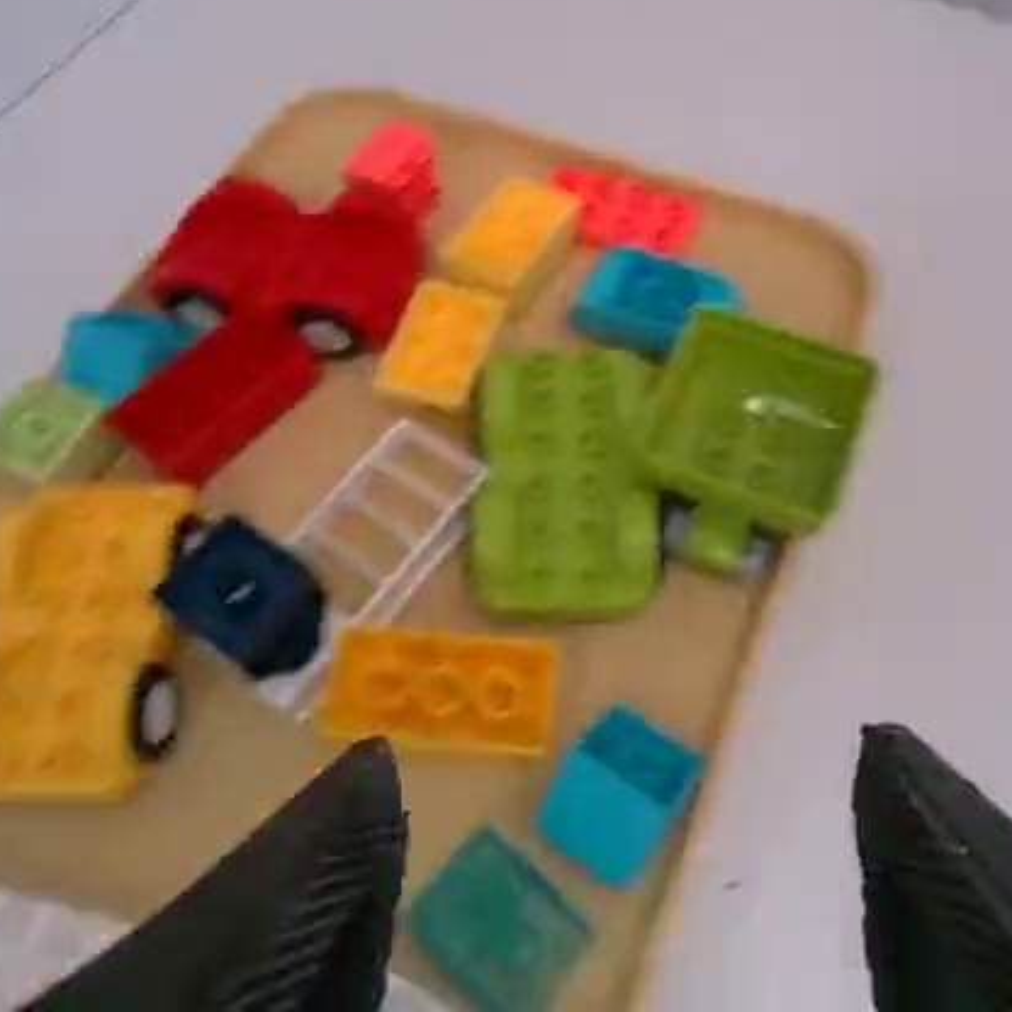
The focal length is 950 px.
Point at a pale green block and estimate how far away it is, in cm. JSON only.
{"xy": [40, 434], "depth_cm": 31.7}
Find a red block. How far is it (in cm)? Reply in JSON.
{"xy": [193, 417], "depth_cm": 31.5}
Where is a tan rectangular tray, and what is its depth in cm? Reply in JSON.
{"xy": [122, 859], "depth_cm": 26.5}
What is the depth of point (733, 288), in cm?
35.0
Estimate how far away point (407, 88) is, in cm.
43.5
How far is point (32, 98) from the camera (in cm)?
42.8
